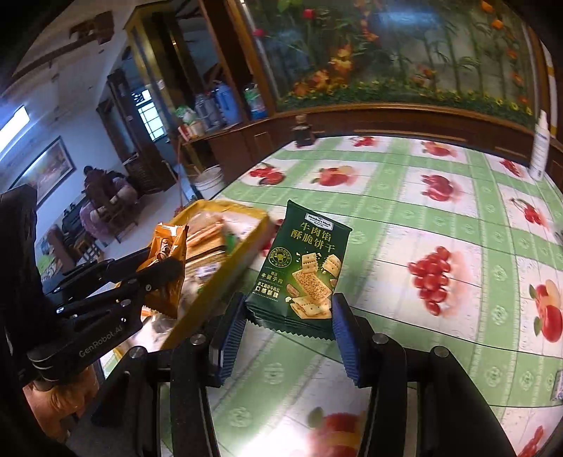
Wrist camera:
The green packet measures 44 mm across.
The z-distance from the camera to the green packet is 112 mm.
